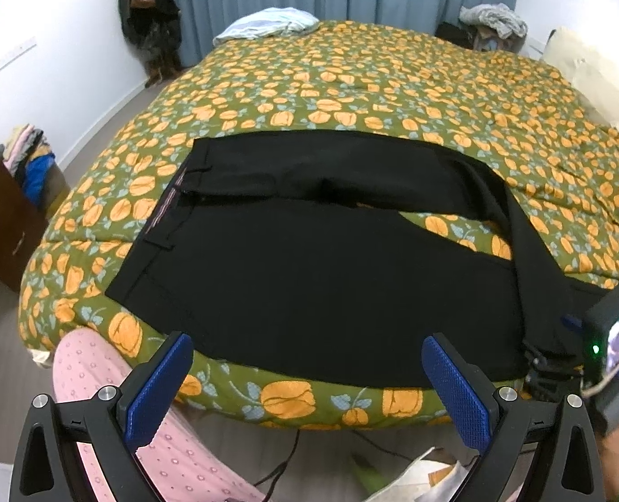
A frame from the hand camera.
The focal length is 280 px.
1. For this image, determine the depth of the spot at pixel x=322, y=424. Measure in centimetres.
24.3 cm
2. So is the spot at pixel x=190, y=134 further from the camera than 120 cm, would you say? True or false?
false
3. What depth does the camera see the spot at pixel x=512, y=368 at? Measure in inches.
9.3 in
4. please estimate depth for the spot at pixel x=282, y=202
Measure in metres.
0.351 m
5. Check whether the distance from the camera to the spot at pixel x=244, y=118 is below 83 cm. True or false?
true
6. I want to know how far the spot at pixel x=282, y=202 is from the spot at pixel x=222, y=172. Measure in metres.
0.125 m
